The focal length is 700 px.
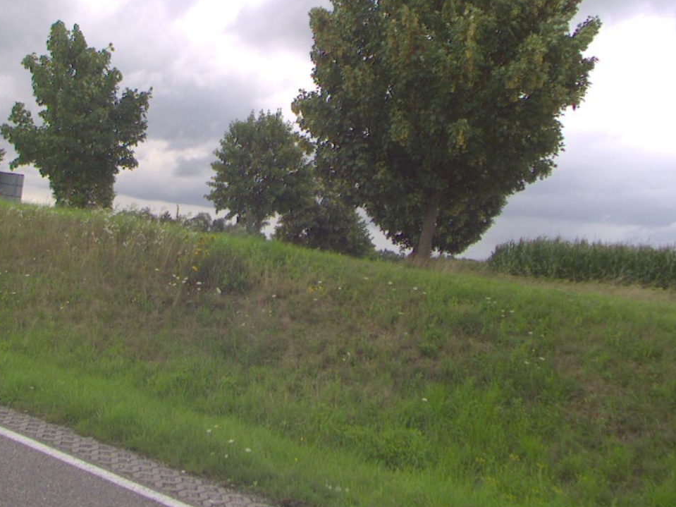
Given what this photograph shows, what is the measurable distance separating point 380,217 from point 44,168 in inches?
865

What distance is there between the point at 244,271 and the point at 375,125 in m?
9.25

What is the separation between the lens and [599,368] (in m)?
6.95

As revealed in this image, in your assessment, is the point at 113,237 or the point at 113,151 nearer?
the point at 113,237

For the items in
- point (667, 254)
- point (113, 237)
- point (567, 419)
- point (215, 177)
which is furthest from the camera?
point (215, 177)

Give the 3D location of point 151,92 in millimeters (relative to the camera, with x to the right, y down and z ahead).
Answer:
(-5942, -4942, 21559)

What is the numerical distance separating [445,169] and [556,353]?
45.4 ft

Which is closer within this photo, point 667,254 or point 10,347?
point 10,347

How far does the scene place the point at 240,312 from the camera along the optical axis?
28.0 feet

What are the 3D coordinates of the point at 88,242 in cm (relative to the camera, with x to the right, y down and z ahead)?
(-422, -18, 1130)

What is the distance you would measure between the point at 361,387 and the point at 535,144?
461 inches

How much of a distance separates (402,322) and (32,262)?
21.4ft

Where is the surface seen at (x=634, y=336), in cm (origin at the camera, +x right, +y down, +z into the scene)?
(281, 77, 733)

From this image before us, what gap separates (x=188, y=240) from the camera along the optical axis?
9837 millimetres

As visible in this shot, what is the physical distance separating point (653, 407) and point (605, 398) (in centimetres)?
36

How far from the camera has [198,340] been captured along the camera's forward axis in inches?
332

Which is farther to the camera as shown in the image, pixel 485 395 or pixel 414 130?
pixel 414 130

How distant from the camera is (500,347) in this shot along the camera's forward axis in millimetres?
7510

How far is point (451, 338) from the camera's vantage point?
7.69 m

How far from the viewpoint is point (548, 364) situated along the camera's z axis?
7.00 m

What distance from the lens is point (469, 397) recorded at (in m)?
6.77

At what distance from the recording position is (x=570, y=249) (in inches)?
1132

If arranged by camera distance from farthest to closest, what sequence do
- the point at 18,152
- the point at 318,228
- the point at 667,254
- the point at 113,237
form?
the point at 318,228 > the point at 667,254 > the point at 18,152 > the point at 113,237
